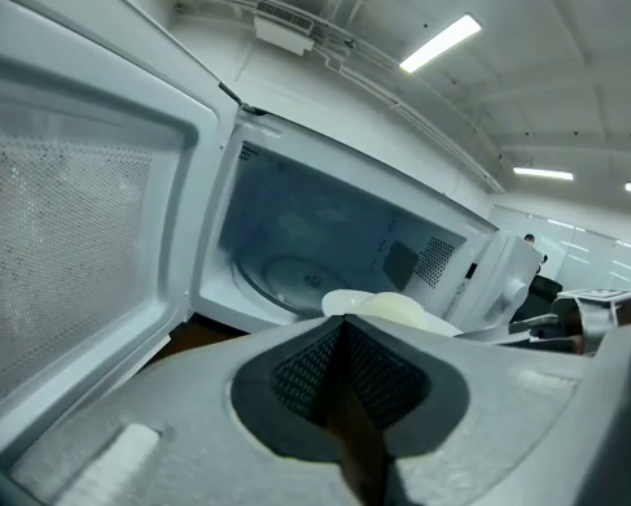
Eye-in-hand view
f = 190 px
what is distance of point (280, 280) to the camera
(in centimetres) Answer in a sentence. Relative to the camera, point (280, 280) sits at a depth of 31 centimeters.
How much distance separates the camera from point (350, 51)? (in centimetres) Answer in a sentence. The camera's distance to point (350, 51) comes out to 195 centimeters.
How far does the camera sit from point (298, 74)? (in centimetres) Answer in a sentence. The picture puts point (298, 74) at a depth of 244 centimeters.
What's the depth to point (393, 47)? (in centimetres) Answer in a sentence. In this image, the depth of point (393, 47) is roughly 173 centimeters.
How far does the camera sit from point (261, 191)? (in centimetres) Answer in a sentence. From where the picture was taken, point (261, 191) is about 39 centimeters away.
